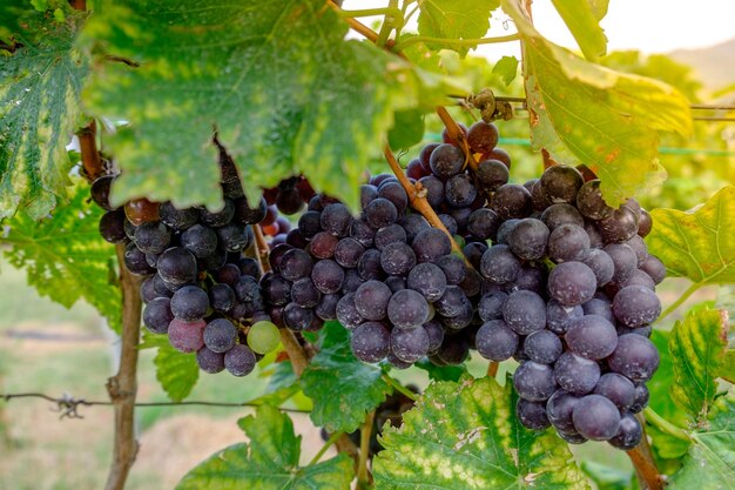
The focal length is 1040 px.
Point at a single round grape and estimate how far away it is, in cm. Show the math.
Position in the image: (595, 417)
Edge pixels: (577, 404), (617, 431)
Span in the image = √((617 − 577)² + (431 − 404)²) = 48 px
Actual span ≈ 1.9 cm
Depth = focal length × actual span / span in the image = 1040 × 1.9 / 48 = 41.2 cm
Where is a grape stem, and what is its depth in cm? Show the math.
Position in the image: (420, 200)
Edge pixels: (383, 150), (469, 266)
Span in the image = √((469 − 383)² + (266 − 150)²) = 144 px
Actual span ≈ 6.5 cm
Depth = focal length × actual span / span in the image = 1040 × 6.5 / 144 = 46.9 cm
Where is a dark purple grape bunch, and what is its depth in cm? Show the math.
Position in the image: (572, 307)
Edge pixels: (551, 168), (593, 438)
Span in the image = √((593 − 551)² + (438 − 168)²) = 273 px
Actual span ≈ 11.5 cm
Depth = focal length × actual span / span in the image = 1040 × 11.5 / 273 = 43.8 cm
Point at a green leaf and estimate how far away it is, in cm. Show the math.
Position in the image: (472, 444)
Edge pixels: (383, 435), (571, 454)
Span in the image = √((571 − 383)² + (454 − 435)²) = 189 px
Actual span ≈ 8.8 cm
Depth = focal length × actual span / span in the image = 1040 × 8.8 / 189 = 48.4 cm
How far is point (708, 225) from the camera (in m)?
0.519
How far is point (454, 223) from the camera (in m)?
0.484
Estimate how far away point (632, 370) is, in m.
0.423
